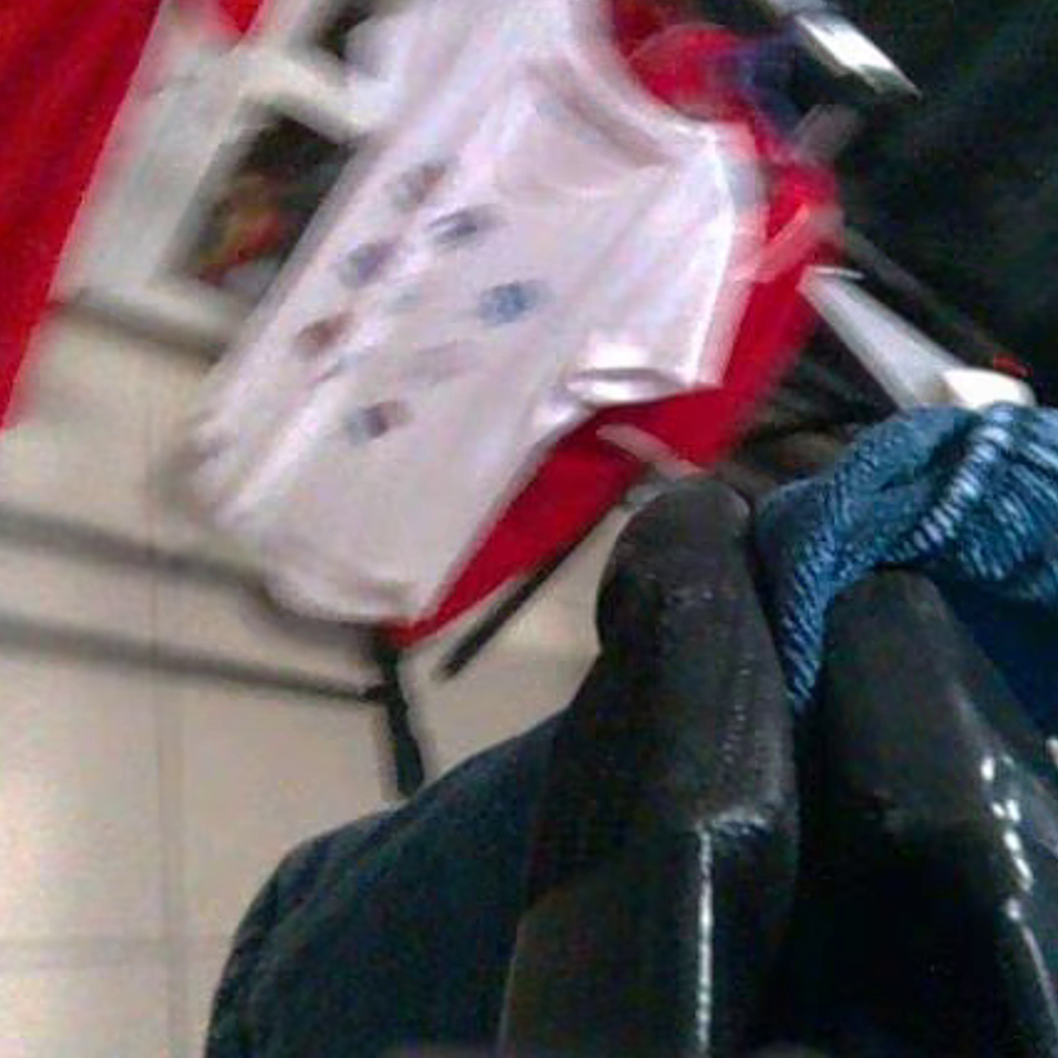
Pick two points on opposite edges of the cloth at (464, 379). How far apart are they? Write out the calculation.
Actual size ≈ 57.1 cm
Opposite edges: (348, 616), (620, 64)
Size in pixels = √((620 − 348)² + (616 − 64)²) = 615 px
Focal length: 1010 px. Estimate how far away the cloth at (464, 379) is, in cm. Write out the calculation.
Distance from the camera = focal length × actual size ÷ size in pixels = 1010 × 57.1 ÷ 615 = 93.8 cm
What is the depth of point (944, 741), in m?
0.063
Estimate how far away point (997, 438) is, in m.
0.088
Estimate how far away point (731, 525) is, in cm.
7.7
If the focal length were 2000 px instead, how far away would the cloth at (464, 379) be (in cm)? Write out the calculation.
Distance from the camera = focal length × actual size ÷ size in pixels = 2000 × 57.1 ÷ 615 = 185.7 cm
